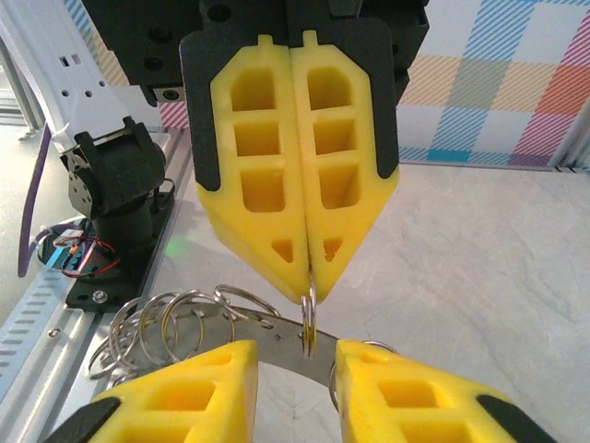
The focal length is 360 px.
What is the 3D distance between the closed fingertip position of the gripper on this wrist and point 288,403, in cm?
24.8

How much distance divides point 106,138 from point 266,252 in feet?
1.017

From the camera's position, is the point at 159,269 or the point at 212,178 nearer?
the point at 212,178

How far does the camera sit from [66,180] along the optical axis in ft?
1.754

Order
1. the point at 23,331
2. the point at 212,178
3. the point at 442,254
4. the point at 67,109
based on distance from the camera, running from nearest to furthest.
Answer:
1. the point at 212,178
2. the point at 67,109
3. the point at 23,331
4. the point at 442,254

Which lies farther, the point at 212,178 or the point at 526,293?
the point at 526,293

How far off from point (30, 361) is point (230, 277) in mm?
198

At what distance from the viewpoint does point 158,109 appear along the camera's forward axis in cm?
65.5

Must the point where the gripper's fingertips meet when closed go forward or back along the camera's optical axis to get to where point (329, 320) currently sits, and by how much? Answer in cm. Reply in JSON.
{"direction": "forward", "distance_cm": 28.6}

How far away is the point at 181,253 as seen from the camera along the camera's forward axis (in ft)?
1.432

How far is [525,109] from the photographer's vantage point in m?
0.675

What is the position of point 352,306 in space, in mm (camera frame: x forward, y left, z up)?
(394, -67, -91)

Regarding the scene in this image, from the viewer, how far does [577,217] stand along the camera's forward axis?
0.555m

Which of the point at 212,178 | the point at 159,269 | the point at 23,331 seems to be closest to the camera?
the point at 212,178

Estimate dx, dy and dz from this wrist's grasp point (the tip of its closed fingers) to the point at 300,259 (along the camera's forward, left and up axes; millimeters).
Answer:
(-5, -1, 26)

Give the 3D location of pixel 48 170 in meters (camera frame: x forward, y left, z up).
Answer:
(0.548, 0.370, 0.080)

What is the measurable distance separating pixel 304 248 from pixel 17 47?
1.097 ft

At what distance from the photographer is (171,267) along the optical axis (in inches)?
16.46

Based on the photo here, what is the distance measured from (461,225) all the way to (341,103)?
483 millimetres

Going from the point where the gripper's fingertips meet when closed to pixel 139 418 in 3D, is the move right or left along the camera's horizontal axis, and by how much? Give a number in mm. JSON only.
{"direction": "left", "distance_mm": 26}

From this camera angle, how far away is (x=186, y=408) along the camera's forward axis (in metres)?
0.073

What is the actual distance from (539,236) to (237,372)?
1.865ft

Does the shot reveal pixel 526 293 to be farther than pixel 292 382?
Yes

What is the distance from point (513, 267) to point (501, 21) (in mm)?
402

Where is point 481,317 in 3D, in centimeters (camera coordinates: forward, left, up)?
(39.5, -21.0, -10.3)

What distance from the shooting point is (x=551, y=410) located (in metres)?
0.321

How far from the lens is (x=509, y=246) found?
1.603 feet
